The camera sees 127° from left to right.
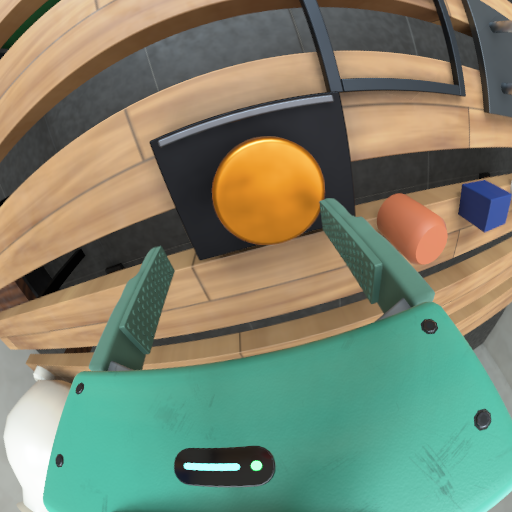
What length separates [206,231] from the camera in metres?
0.218

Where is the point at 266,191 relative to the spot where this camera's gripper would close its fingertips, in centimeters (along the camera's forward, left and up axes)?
(0.5, -1.6, 3.2)

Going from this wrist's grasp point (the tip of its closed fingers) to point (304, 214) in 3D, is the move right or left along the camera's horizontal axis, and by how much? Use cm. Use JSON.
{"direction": "right", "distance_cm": 4.4}

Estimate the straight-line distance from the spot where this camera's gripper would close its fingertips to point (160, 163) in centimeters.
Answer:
10.6

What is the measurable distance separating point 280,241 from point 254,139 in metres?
0.076

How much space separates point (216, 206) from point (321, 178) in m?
0.075

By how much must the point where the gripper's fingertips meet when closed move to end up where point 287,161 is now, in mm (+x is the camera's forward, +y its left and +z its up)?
(-6, -30, 49)

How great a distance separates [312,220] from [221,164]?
7.6cm

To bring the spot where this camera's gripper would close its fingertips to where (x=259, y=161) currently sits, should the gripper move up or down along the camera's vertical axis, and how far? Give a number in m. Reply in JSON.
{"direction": "up", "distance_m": 0.049}

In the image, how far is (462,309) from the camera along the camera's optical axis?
19.64 inches

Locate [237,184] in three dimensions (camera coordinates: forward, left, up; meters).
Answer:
(0.146, 0.012, 0.047)

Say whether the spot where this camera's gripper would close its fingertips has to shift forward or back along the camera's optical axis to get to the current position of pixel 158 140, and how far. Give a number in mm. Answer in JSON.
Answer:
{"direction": "forward", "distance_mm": 21}

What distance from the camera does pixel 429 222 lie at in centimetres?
19.5

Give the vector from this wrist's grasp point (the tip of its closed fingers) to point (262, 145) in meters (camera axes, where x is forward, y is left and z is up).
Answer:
(-0.013, -0.013, 0.058)

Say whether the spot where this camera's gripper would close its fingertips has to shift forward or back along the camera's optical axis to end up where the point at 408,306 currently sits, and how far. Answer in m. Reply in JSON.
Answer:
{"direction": "back", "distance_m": 0.084}

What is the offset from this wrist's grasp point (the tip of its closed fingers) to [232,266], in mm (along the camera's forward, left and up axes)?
(152, 21, -25)

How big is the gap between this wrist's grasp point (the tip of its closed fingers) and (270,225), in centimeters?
2.9

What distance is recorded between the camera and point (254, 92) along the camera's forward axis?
0.613 ft

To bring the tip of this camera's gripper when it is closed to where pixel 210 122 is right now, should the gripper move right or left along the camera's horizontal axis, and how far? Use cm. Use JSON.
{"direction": "left", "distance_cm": 2.7}

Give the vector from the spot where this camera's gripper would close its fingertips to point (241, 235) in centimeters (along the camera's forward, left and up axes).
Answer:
(2.1, 0.1, 0.3)
